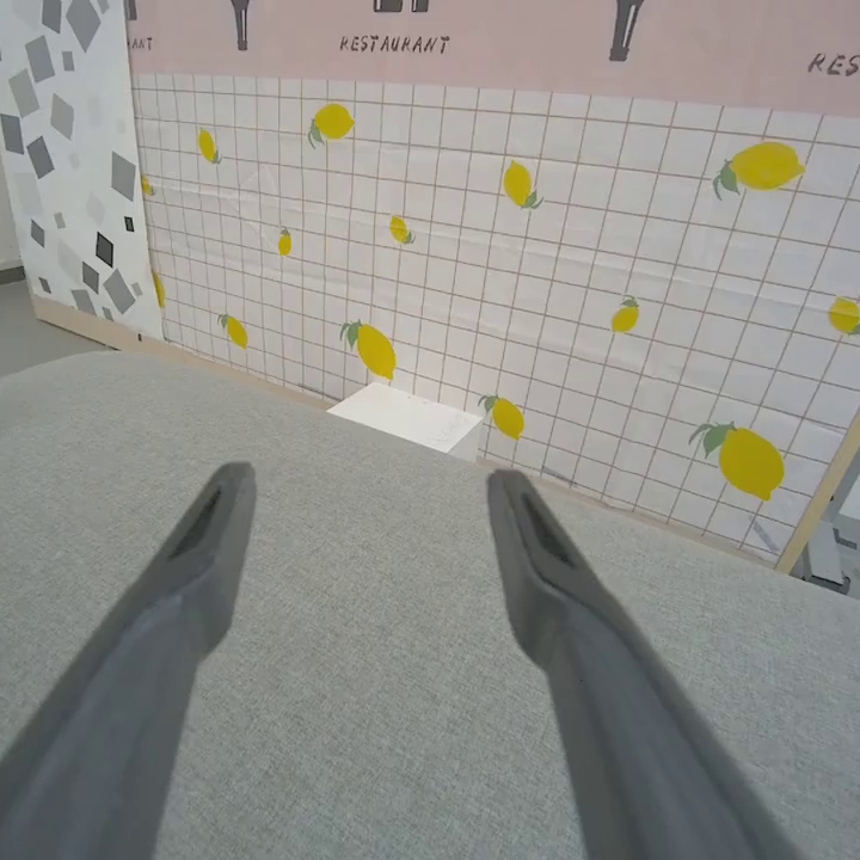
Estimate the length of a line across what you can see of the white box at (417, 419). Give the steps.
Physical size ≈ 23.5 cm
Opposite edges: (350, 396), (476, 440)
Apparent size = sqrt((476 - 350)^2 + (440 - 396)^2) = 133 px
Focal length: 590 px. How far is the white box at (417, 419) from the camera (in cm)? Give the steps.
Distance from the camera = focal length * physical size / apparent size = 590 * 23.5 / 133 = 104.2 cm
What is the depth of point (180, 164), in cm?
116.0
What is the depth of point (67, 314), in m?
1.593
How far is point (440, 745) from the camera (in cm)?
24.2
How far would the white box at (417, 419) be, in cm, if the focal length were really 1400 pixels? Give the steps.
Distance from the camera = focal length * physical size / apparent size = 1400 * 23.5 / 133 = 247.4 cm
